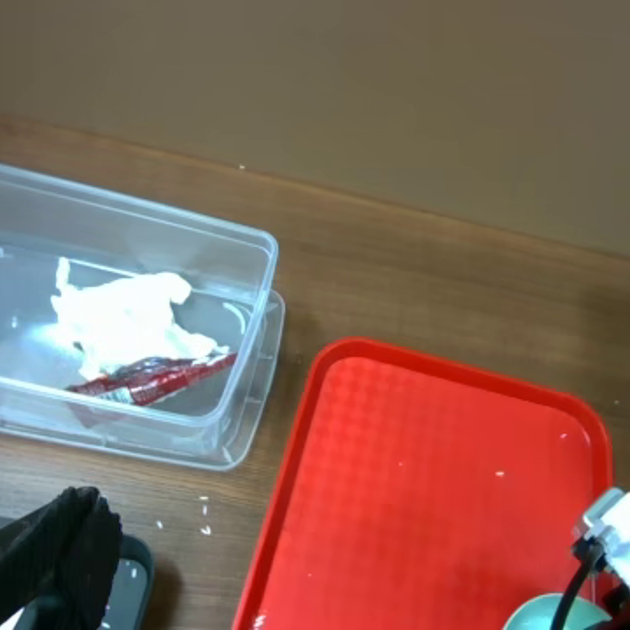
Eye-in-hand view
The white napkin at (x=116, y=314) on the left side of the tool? yes
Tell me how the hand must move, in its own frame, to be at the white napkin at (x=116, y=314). left 22.5 centimeters, then down 13.1 centimeters, then forward 34.7 centimeters
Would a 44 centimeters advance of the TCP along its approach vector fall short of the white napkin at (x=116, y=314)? no
